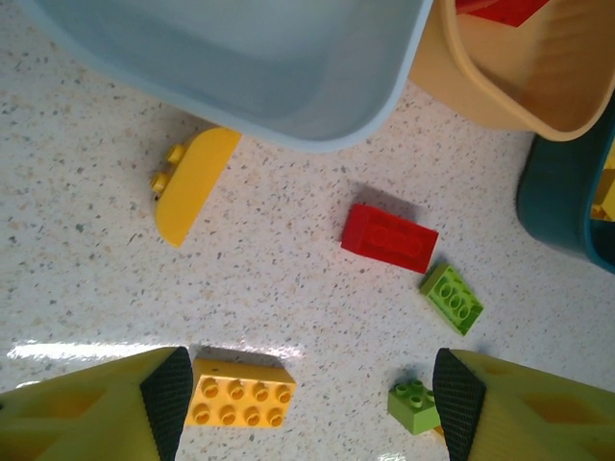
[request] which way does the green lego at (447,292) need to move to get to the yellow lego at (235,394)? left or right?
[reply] left
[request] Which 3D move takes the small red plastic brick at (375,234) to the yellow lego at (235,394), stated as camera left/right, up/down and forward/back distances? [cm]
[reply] left 8.6, then down 9.4, then back 2.1
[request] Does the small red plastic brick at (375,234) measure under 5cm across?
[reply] yep
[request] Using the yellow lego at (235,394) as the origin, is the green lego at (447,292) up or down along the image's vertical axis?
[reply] up
